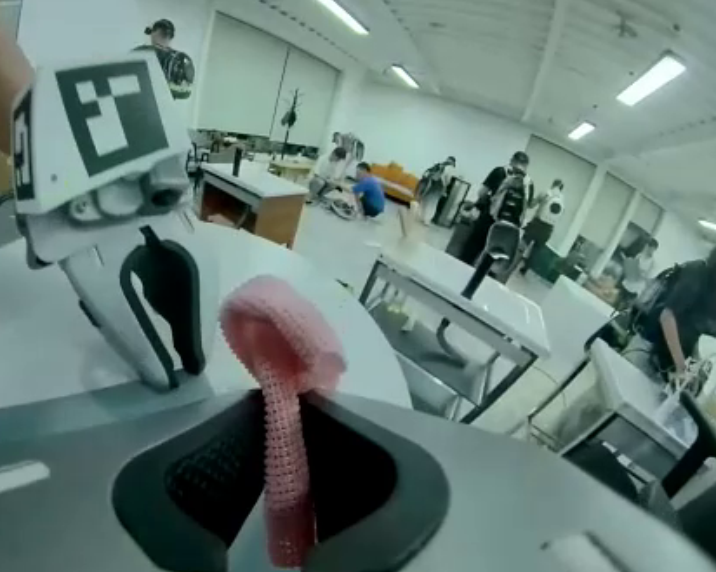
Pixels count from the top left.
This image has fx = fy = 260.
<question>what's the real distance the spot at pixel <249, 131> to the pink cloth at pixel <284, 343>
(in metres)</question>
<answer>5.11 meters</answer>
<question>Is the pink cloth at pixel <284, 343> less than 0.04 meters away from where the picture was taken? (Y/N)</question>
<answer>N</answer>
<question>Give the 3D distance separating the spot at pixel <124, 374> and the spot at pixel <450, 372>. (in metres)</question>
<answer>1.30 meters</answer>
<question>I'd like the distance from the camera to the spot at pixel <124, 374>. (in metres)</question>
<answer>0.13 meters</answer>
<question>Which of the spot at pixel <275, 390> and the spot at pixel <247, 93> is at the front, depth-wise?</question>
<answer>the spot at pixel <275, 390></answer>
<question>What is the distance between the camera and the spot at pixel <398, 46> (metres)?</question>
<answer>3.51 meters</answer>
<question>I wonder if the spot at pixel <450, 372> is further away from the camera than the spot at pixel <249, 131>. (Y/N)</question>
<answer>N</answer>
<question>What's the straight distance from the spot at pixel <397, 319> over to the spot at pixel <398, 46> (metres)?</question>
<answer>4.76 meters</answer>
